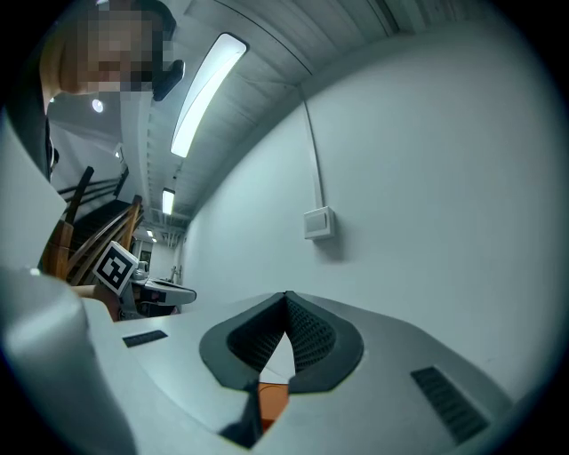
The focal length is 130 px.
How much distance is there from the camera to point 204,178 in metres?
2.035

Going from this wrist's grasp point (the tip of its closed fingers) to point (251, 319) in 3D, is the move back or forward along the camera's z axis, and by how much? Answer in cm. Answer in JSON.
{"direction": "back", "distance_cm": 3.6}

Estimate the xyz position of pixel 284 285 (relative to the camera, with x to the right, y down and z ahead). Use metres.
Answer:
(0.001, 0.216, 0.472)

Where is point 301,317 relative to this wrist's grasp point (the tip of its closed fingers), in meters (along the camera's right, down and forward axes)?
(0.019, 0.011, -0.023)

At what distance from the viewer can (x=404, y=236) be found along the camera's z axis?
0.253 metres

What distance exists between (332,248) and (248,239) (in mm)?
484

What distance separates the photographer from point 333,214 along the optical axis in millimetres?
396

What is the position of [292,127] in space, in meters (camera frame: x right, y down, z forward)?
(0.048, -0.589, 0.688)

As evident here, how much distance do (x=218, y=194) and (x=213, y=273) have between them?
3.018 feet

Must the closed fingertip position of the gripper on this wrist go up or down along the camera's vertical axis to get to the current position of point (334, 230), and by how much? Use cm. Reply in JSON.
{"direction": "up", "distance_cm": 4.3}

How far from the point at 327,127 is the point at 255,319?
2.241ft

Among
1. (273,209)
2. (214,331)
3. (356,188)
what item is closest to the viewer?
(214,331)

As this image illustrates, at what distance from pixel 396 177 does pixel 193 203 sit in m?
3.650

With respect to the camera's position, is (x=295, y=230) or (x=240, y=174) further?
(x=240, y=174)

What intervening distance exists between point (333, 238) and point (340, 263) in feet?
0.247

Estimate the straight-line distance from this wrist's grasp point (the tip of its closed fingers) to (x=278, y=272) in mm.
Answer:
422

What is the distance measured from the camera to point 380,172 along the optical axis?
320mm

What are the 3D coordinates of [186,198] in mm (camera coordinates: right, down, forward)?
(-2222, -644, 2610)

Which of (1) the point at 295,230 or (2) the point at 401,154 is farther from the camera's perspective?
(1) the point at 295,230

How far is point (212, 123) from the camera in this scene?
1.146 meters

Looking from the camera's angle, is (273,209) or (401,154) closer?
(401,154)

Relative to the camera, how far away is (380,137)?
0.330 meters

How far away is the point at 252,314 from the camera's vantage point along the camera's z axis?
76mm

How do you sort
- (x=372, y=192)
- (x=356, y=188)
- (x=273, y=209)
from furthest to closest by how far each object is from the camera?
(x=273, y=209)
(x=356, y=188)
(x=372, y=192)

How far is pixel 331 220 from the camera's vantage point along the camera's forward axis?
14.66 inches

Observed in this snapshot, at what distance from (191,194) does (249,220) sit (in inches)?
100.17

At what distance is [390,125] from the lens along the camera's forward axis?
0.305 m
